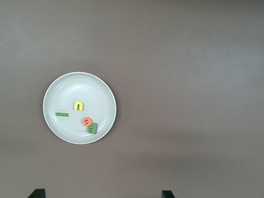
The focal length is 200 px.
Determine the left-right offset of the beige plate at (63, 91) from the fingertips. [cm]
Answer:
Left: 13.5cm.
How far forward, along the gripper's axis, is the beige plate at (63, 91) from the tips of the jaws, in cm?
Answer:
39.3cm.
